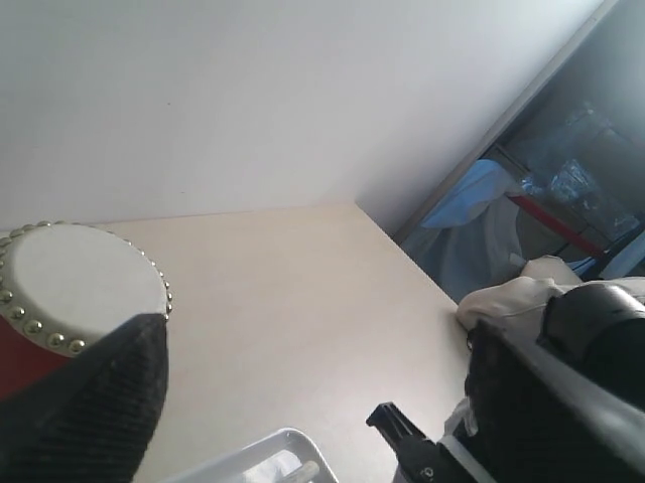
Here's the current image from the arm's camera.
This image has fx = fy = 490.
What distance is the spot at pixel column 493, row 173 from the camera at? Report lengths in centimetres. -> 205.0 centimetres.
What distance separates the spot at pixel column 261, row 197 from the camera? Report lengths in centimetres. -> 80.0 centimetres from the camera.
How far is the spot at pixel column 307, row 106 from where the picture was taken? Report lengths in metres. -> That's 0.694 metres.
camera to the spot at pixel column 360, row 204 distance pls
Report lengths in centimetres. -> It's 118.2 centimetres away.
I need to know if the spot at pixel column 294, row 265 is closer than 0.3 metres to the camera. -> No.
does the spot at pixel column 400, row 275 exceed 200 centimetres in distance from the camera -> No.
